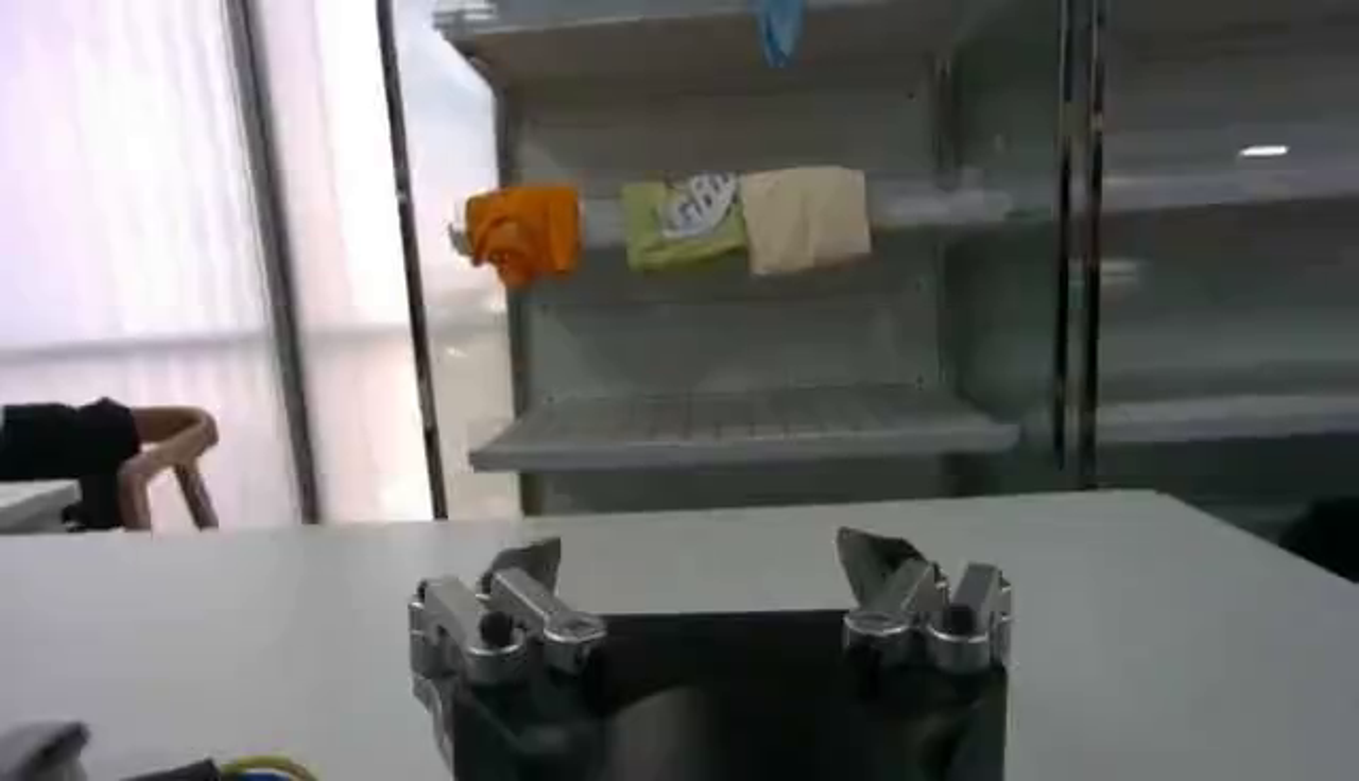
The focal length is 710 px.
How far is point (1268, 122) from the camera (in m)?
1.296
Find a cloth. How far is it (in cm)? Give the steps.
Pixel: (803, 204)
Opposite edges: (746, 226), (866, 212)
Apparent size = √((866 - 746)² + (226 - 212)²) = 121 px
Physical size ≈ 18.7 cm
Depth = focal length × physical size / apparent size = 710 × 18.7 / 121 = 109.7 cm
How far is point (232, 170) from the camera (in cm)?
178.7
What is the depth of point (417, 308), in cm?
105.6
